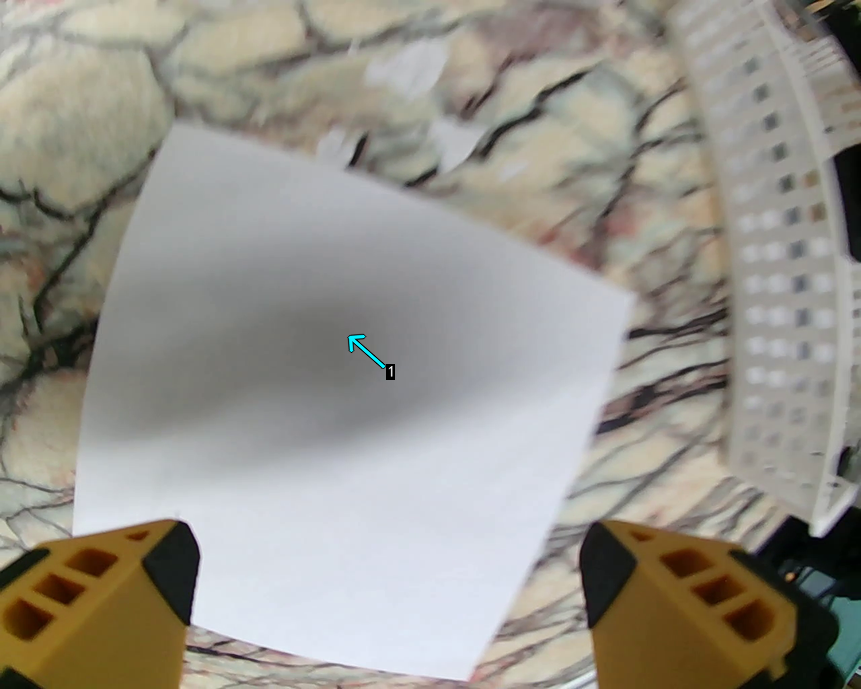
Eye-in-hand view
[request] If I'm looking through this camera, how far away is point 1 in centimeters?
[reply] ~15.5 centimetres
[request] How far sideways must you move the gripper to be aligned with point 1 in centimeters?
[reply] 0.6 centimetres left
